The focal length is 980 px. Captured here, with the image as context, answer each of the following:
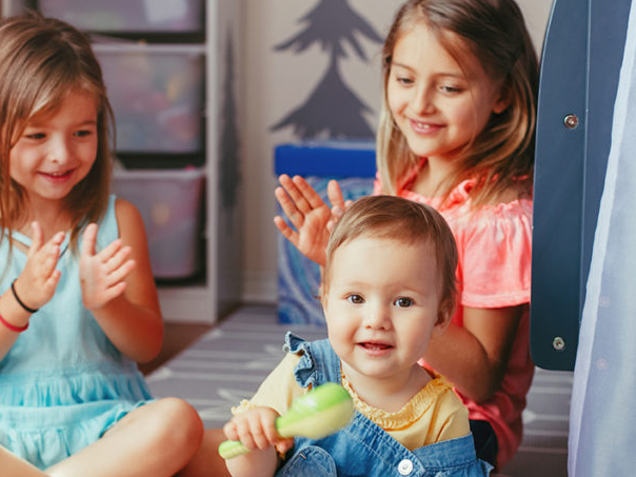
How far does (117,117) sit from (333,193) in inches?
60.3

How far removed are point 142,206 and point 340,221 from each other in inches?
64.7

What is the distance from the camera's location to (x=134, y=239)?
141 centimetres

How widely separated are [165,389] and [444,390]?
3.24 ft

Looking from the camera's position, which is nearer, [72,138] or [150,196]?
[72,138]

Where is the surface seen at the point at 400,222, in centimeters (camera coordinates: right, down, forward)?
(8, -2, 96)

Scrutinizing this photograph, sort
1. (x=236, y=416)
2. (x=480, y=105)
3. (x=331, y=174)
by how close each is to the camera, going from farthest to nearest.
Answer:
(x=331, y=174), (x=480, y=105), (x=236, y=416)

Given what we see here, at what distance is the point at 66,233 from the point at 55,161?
5.0 inches

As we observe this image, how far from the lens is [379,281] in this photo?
0.94 metres

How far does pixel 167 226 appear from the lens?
8.41 feet

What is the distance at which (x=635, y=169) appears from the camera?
35.4 inches

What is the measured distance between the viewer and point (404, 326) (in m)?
0.94

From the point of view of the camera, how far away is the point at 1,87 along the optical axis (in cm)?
129

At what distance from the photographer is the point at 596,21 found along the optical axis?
3.30 feet

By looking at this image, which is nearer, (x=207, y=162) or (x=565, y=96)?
(x=565, y=96)

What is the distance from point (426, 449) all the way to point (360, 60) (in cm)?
190

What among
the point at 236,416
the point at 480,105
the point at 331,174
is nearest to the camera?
the point at 236,416

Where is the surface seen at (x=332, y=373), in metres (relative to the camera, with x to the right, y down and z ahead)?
(0.01, 0.14, 1.03)

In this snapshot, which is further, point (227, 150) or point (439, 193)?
point (227, 150)

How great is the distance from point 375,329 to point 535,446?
807mm

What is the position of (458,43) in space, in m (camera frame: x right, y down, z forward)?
(0.18, -0.25, 1.25)

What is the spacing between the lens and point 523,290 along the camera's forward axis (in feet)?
4.01

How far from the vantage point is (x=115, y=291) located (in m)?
1.21
